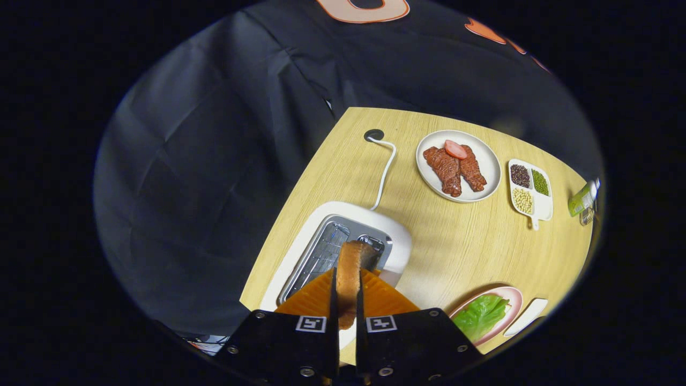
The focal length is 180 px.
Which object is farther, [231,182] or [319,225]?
[231,182]

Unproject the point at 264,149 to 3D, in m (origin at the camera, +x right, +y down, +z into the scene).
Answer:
(-0.374, -0.260, 0.695)

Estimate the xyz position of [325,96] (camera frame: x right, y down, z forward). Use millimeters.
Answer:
(-112, -577, 708)

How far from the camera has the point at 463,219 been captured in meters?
0.30

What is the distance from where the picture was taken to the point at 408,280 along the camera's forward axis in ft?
0.92

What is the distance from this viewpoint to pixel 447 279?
256 millimetres

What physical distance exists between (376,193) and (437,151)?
183 millimetres

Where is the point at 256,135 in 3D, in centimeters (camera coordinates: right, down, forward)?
(-39.2, -31.9, 63.7)

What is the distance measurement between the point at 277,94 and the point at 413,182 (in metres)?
0.67

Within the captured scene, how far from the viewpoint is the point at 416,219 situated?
331 millimetres

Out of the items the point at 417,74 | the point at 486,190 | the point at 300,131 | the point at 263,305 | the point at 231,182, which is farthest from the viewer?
the point at 300,131

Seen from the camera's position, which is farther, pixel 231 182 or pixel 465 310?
pixel 231 182

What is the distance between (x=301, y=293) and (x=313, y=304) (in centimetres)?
1.5

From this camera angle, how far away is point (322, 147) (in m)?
0.52

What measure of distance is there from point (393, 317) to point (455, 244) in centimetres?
28.5

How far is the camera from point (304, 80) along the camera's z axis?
0.60 meters

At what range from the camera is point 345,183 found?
1.390 ft

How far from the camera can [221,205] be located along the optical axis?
0.58 m

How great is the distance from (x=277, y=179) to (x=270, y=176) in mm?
44

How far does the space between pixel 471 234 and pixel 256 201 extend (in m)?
0.80

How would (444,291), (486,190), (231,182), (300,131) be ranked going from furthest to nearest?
(300,131)
(231,182)
(486,190)
(444,291)

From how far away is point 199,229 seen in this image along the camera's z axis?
0.50m

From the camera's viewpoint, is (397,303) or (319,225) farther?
(319,225)
